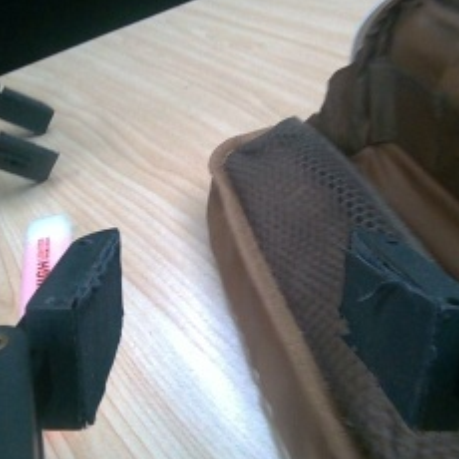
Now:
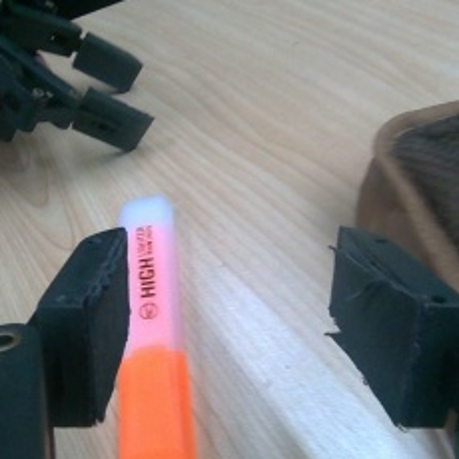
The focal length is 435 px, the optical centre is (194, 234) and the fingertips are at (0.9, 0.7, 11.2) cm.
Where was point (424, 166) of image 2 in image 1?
[240, 175]
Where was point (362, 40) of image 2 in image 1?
[239, 82]
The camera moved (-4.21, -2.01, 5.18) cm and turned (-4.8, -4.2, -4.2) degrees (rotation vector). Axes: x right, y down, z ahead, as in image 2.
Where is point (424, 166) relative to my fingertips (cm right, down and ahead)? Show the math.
In image 1: (240, 175)
Lens distortion: small
Corrected for the turn = (240, 175) rotated by (4.8, 4.2, 4.2) degrees = (279, 141)
Shift in x = 279 - 424 = -145 px
Pixels from centre = 279 - 194 = 85 px
Depth = (focal length · move right - pixels from centre · move ahead) / shift = (435 · (-4.21) - 85 · 5.18) / (-145) = (-1831.35 - 440.3) / (-145) = -2271.65 / (-145) = 15.7 cm
Right of the camera = (x - centre x) · depth / focal length = (424 - 194) · 15.7 / 435 = 8.3 cm
Down from the camera = (y - centre y) · depth / focal length = (166 - 234) · 15.7 / 435 = -2.5 cm
Offset = (right, down, depth) - fingertips = (8.3, -2.5, 15.7) - (0.9, 0.7, 11.2) = (7.4, -3.2, 4.5) cm
Between the fingers? no
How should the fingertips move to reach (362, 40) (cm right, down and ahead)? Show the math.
In image 1: (239, 82)
Lens distortion: small
Corrected for the turn = (239, 82) rotated by (4.8, 4.2, 4.2) degrees = (287, 43)
Shift in x = 287 - 362 = -75 px
Pixels from centre = 287 - 194 = 93 px
Depth = (focal length · move right - pixels from centre · move ahead) / shift = (435 · (-4.21) - 93 · 5.18) / (-75) = (-1831.35 - 481.74) / (-75) = -2313.09 / (-75) = 30.8 cm
Right of the camera ≈ 12.0 cm
Down from the camera ≈ -13.9 cm
Offset = (right, down, depth) - fingertips = (12.0, -13.9, 30.8) - (0.9, 0.7, 11.2) = (11.1, -14.6, 19.6) cm
Between the fingers? no
